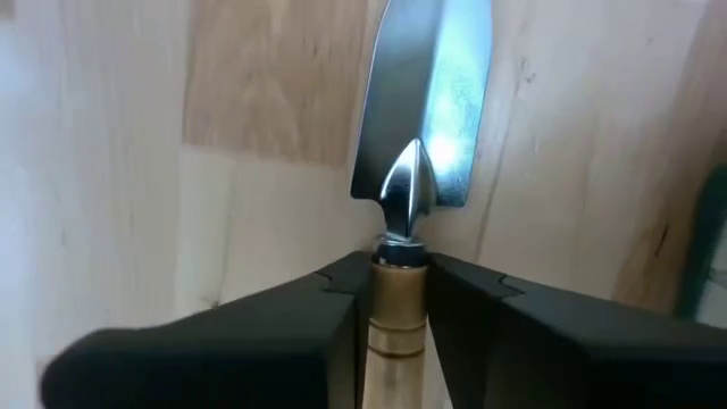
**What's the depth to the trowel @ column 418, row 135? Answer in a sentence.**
That's 9.3 cm.

